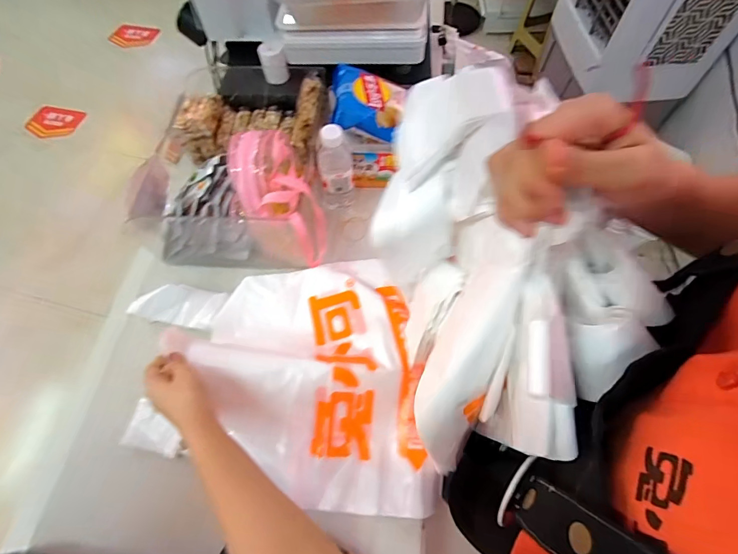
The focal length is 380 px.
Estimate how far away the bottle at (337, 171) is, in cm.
63.2
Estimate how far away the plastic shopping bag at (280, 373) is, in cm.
51.9
